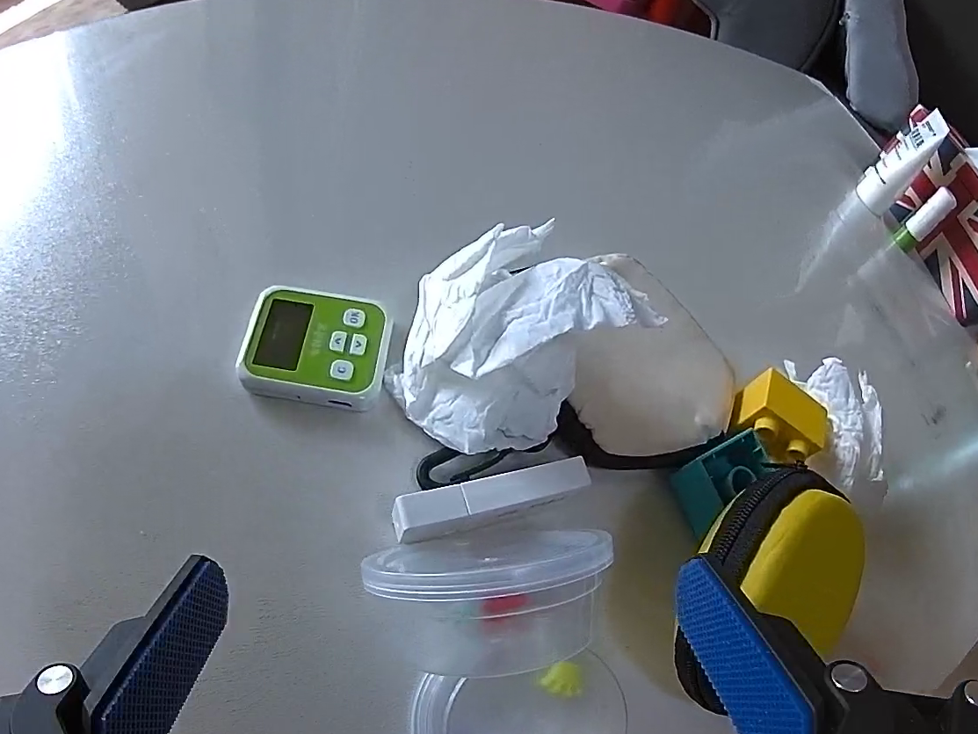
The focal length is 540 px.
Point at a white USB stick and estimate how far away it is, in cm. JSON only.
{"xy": [491, 499], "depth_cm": 14.6}
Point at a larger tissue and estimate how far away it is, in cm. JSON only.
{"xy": [491, 337], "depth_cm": 13.3}
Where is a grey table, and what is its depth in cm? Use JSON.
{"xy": [96, 214], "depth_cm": 18.2}
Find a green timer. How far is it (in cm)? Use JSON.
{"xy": [315, 354], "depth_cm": 16.6}
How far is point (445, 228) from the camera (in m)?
0.21
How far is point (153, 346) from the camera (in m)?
0.16
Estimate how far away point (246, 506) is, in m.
0.15
